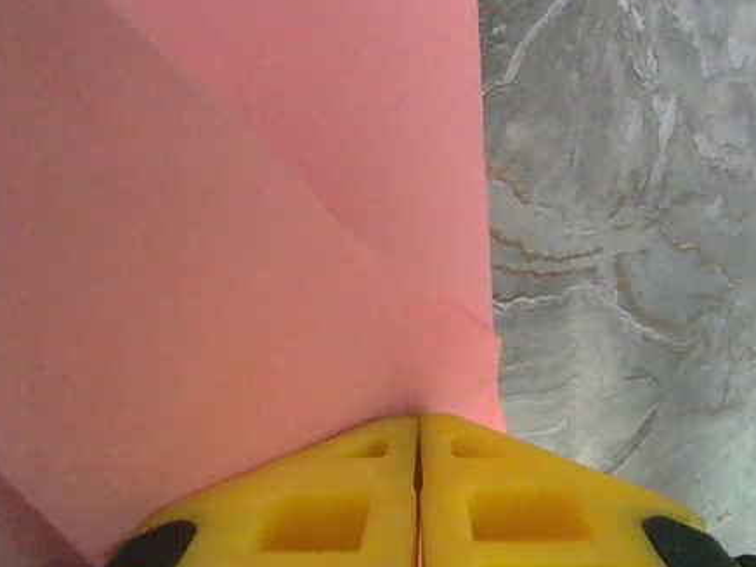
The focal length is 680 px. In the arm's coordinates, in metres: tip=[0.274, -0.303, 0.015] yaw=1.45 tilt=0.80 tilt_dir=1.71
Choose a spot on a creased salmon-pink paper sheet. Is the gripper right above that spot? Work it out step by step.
Creased salmon-pink paper sheet: pixel (136, 293)
Going straight down, the gripper lands at: (409, 449)
Gap right in the image ≈ -0.035 m
Gap up in the image ≈ 0.034 m
Image right, in the arm's axes = (cos(yaw), sin(yaw)) = (cos(1.45), sin(1.45)) = (0.121, 0.993)
Image up, in the arm's axes = (-sin(yaw), cos(yaw)) = (-0.993, 0.121)
Move = gap right × image right + gap up × image up = -0.035 × (0.121, 0.993) + 0.034 × (-0.993, 0.121) = (-0.038, -0.031) m
Goal = tip + move = (0.274, -0.303) + (-0.038, -0.031) = (0.236, -0.334) m
Distance to move = √((-0.038)² + (-0.031)²) = 0.049 m
Lined up (within 0.02 m)? 0.049 ≥ 0.02, so no
